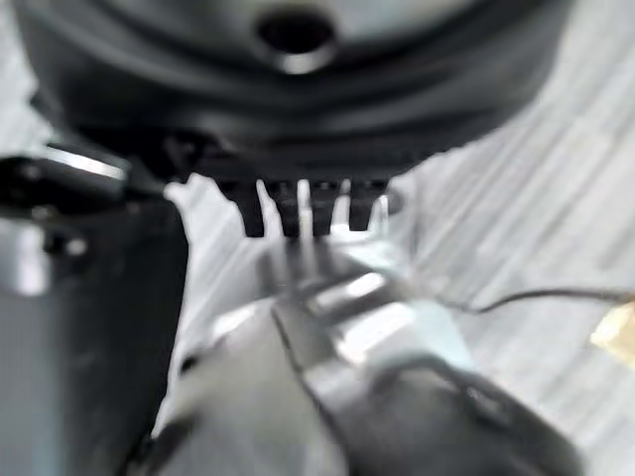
pixel [443, 354]–pixel [8, 454] distance (cm) = 9
depth reading for pixel [8, 454] (cm) = 5
distance from camera to pixel [132, 354] (cm) = 6
Euclidean pixel [226, 422]–pixel [132, 354] (cm) = 2
pixel [330, 327] distance from pixel [549, 180] (cm) = 75
depth order pixel [226, 422] vs pixel [549, 180] - farther = pixel [549, 180]
